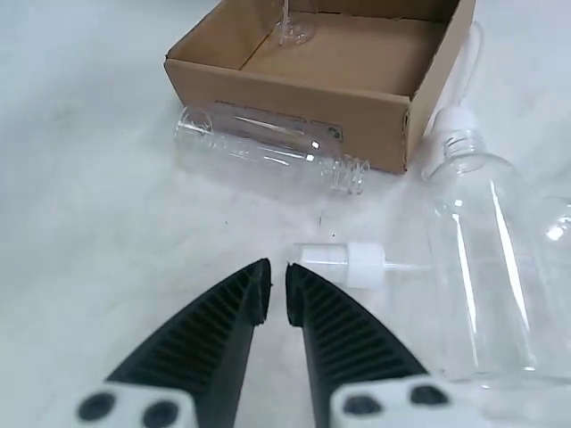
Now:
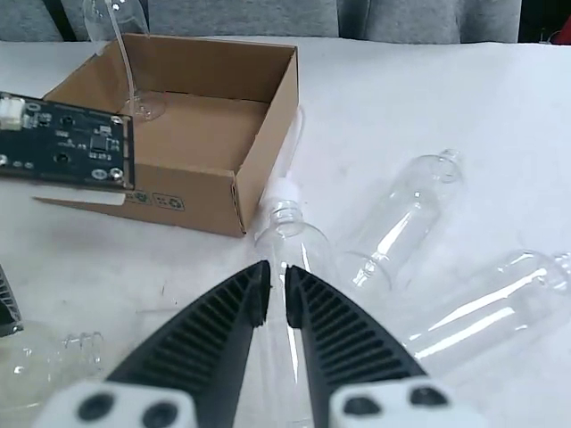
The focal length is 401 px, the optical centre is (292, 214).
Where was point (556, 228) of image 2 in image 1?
out of view
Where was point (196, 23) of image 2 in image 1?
out of view
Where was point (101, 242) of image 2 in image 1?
[258, 169]
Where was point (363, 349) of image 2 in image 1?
on the gripper
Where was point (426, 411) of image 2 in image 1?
on the gripper
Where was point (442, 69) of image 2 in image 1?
out of view
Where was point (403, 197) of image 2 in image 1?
out of view
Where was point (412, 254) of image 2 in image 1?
out of view
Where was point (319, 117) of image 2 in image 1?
[499, 35]
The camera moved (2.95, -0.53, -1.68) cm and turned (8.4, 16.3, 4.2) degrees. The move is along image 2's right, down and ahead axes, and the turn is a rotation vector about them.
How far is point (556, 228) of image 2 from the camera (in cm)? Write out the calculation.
In image 1: out of view, so can't triangulate
Depth by eye ≈ 28.6 cm
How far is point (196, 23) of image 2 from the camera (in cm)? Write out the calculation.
In image 1: out of view, so can't triangulate
Depth by eye ≈ 50.4 cm
